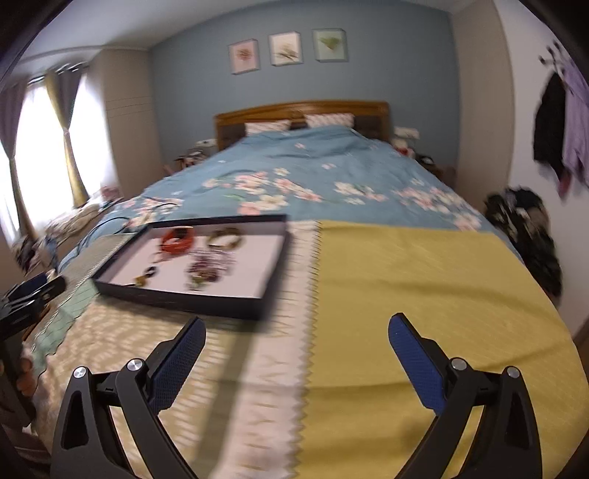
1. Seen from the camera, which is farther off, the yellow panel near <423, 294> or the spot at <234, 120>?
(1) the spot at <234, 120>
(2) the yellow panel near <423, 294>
1
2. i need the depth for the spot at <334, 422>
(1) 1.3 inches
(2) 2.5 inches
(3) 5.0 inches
3
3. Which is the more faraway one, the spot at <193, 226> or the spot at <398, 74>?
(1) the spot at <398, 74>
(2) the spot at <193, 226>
1
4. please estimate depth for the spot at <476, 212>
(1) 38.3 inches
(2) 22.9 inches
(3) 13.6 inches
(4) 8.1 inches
2
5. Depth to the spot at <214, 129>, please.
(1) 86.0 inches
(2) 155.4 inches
1
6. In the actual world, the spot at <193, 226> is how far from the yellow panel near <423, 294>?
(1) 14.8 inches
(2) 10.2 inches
1
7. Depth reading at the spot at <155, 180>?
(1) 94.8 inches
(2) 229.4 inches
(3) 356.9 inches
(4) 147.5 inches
1
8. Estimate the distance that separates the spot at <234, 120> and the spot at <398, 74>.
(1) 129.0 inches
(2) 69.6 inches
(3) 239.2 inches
2
